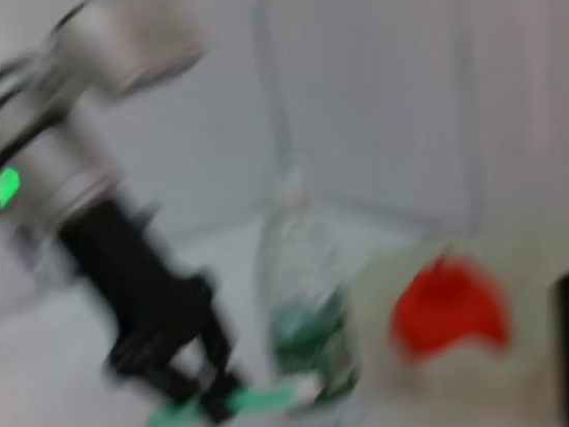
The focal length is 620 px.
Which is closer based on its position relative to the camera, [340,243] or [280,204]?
[280,204]

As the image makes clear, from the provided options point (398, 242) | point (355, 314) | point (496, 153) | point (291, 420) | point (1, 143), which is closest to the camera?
point (1, 143)

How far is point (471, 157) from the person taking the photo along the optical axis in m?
0.673

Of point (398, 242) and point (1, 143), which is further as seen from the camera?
point (398, 242)

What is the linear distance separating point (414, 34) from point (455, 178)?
0.167 meters

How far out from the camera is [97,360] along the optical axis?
0.659m

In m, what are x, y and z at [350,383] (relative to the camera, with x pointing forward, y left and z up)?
(0.435, -0.046, -0.118)

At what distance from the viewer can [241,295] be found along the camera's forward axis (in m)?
0.729

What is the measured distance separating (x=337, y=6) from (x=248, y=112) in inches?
9.99

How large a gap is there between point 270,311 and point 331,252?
2.27 inches

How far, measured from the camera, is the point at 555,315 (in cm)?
34.7

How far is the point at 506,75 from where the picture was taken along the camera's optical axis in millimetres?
594

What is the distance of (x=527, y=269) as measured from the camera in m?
0.544

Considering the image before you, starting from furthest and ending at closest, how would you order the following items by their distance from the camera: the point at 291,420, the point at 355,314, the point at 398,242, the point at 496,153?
1. the point at 398,242
2. the point at 496,153
3. the point at 355,314
4. the point at 291,420

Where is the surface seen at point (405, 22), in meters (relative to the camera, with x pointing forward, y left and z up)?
(0.691, -0.134, 0.211)

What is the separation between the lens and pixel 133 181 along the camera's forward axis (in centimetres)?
91.8

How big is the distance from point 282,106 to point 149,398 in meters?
0.560

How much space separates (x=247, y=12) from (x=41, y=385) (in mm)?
598

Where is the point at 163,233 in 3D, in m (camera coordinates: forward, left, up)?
(0.955, 0.185, -0.031)

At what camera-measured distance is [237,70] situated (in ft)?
3.151

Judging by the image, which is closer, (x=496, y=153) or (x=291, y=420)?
(x=291, y=420)

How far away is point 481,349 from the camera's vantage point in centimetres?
45.1

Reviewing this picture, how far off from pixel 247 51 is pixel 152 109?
0.177 m
